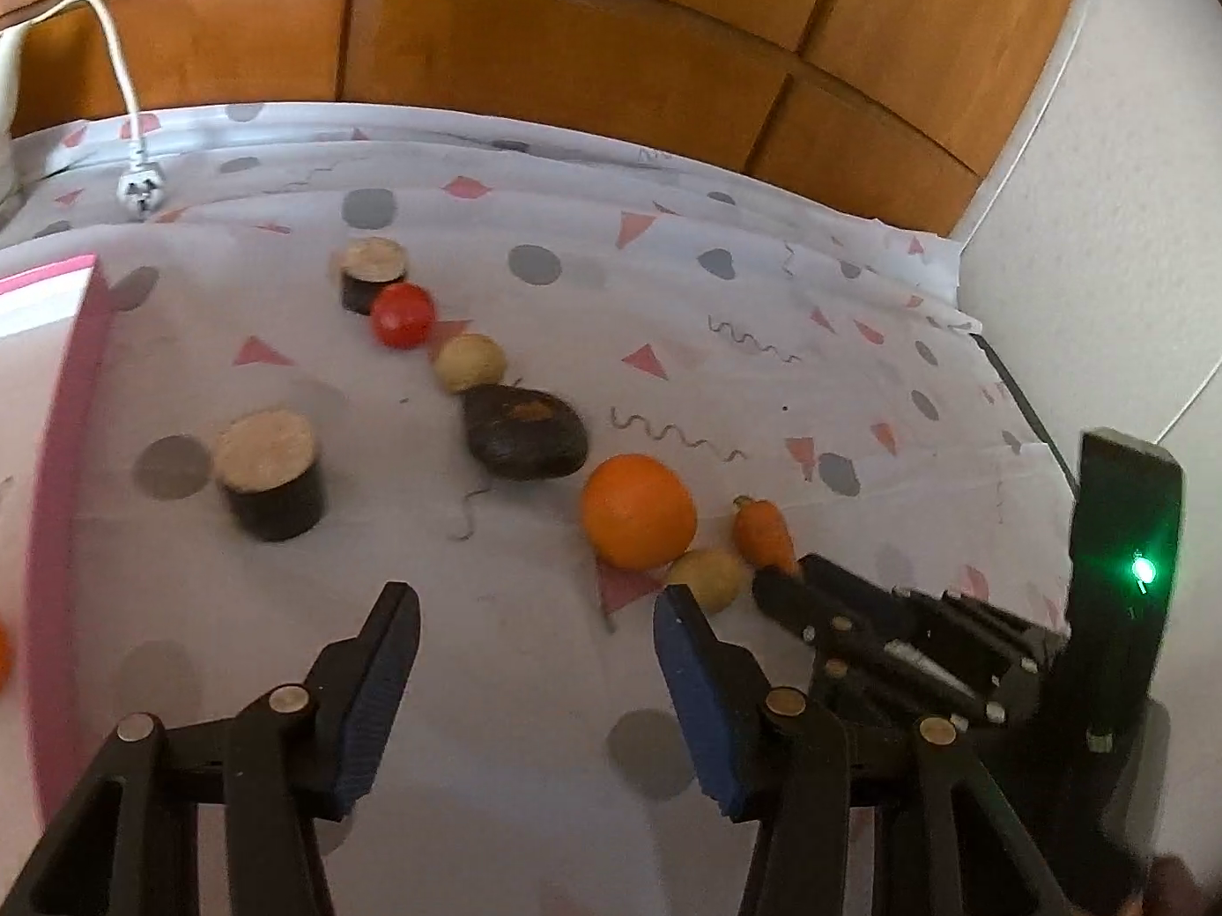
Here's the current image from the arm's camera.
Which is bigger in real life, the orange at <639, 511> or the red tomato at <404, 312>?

The orange.

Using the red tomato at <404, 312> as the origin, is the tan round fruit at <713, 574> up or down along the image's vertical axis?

Down.

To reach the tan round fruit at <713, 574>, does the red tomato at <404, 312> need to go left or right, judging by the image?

Right.

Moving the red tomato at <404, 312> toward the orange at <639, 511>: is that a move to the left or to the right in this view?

Right.

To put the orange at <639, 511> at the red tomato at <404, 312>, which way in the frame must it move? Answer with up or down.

Up.

